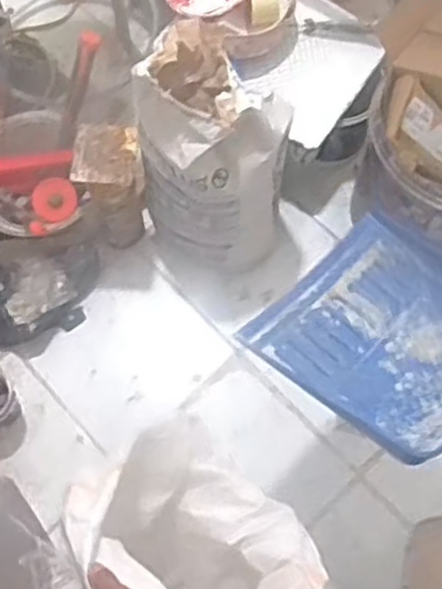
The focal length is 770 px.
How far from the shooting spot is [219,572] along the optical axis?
961mm

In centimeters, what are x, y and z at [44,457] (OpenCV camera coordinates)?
(-31.0, 28.3, 137.7)

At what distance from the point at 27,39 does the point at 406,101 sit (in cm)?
88.1

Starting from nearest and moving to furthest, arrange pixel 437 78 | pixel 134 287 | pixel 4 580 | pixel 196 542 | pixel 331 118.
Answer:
pixel 4 580
pixel 196 542
pixel 437 78
pixel 331 118
pixel 134 287

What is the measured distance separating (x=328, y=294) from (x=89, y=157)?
0.464 meters

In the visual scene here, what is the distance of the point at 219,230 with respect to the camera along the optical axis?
1263 millimetres

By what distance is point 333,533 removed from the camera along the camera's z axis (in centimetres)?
136.6

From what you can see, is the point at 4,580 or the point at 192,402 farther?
the point at 192,402

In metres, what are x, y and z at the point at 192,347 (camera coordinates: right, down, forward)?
(-0.054, 0.097, 1.460)

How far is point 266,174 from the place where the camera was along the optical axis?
1.187 metres

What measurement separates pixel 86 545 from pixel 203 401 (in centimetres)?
73.0

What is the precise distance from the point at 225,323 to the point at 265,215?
258 mm

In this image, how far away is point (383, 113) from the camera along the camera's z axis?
1167mm

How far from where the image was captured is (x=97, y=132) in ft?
4.064

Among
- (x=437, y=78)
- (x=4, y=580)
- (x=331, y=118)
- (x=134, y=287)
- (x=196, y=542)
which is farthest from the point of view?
(x=134, y=287)

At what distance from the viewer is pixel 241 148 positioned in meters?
1.109

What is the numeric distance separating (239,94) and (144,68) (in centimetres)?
13.5

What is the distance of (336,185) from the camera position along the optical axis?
1529 millimetres

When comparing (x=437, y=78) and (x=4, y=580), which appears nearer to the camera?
(x=4, y=580)

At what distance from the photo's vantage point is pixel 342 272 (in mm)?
1017

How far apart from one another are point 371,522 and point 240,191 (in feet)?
2.026

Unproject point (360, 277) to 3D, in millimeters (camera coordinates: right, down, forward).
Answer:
(181, -24, 1013)

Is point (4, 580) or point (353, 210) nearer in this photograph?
point (4, 580)
